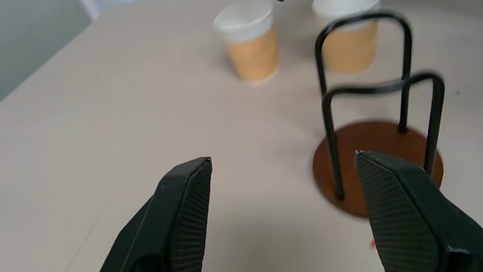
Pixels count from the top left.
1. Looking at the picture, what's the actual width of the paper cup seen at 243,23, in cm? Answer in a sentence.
The paper cup seen at 243,23 has a width of 6.0 centimetres.
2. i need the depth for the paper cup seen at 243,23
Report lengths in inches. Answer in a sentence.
From where the picture was taken, the paper cup seen at 243,23 is about 14.8 inches away.
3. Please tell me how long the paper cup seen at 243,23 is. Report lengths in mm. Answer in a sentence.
From one end to the other, the paper cup seen at 243,23 is roughly 95 millimetres.
